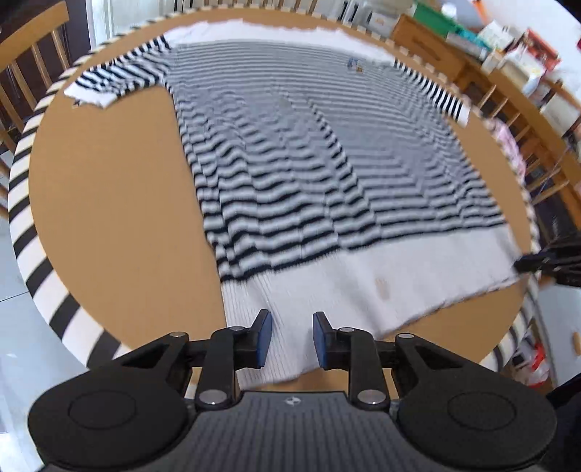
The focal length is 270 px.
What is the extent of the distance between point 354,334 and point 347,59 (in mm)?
480

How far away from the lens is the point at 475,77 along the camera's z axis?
66.2 cm

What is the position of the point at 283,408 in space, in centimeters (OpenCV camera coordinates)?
(-0.2, 3.7, 5.4)

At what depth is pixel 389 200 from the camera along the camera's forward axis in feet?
0.819

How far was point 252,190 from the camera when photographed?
21.7cm

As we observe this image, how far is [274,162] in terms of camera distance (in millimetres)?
238

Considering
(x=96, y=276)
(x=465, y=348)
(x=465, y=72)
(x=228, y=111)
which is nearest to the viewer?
(x=96, y=276)

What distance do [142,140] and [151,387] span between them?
0.802 ft

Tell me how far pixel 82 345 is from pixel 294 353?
0.485 ft

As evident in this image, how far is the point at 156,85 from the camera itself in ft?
0.868

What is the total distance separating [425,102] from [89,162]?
1.705ft

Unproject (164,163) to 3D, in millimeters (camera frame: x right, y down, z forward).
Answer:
(-115, -75, 215)

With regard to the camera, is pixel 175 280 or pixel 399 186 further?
pixel 399 186

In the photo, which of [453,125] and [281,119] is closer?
[281,119]

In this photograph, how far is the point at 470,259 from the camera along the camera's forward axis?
25.1 cm

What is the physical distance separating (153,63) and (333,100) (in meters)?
0.262

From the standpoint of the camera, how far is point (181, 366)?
0.264ft

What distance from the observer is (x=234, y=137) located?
241mm

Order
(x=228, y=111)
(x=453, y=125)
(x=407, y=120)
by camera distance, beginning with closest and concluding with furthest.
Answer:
(x=228, y=111), (x=407, y=120), (x=453, y=125)

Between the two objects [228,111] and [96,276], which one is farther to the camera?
[228,111]

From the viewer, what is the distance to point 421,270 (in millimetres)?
225

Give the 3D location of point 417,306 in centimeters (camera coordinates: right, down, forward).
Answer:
(10.6, 5.0, 20.8)

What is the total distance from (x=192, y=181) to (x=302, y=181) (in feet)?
0.316
